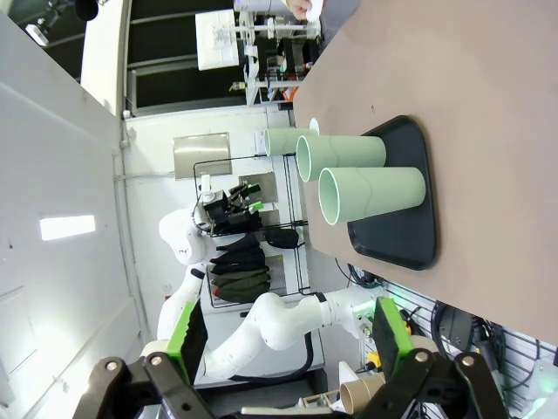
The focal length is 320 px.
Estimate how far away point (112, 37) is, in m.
3.345
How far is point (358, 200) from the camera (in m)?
0.439
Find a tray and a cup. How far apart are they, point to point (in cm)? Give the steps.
Tray: pixel (399, 237), depth ≈ 57.4 cm
Cup: pixel (353, 194), depth ≈ 43.4 cm
Difference in the image plane ≈ 14.2 cm
Depth difference = 57.4 - 43.4 = 14.0 cm
Total distance = √(difference in the image plane² + depth difference²) = √(14.2² + 14.0²) = 19.9 cm
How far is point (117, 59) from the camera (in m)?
3.402
